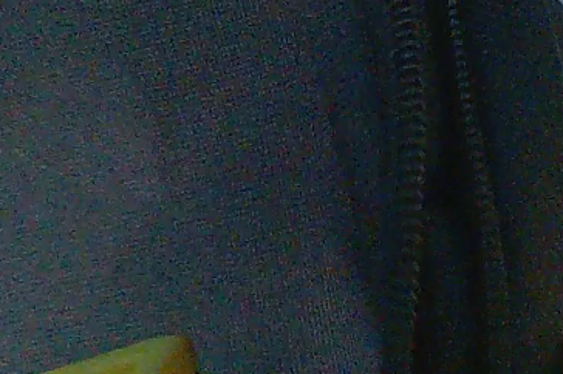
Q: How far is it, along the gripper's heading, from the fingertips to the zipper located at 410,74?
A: Along the tool axis, the zipper located at 410,74 sits beyond the tool tip by 1.6 cm.
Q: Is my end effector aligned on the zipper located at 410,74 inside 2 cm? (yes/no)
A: no
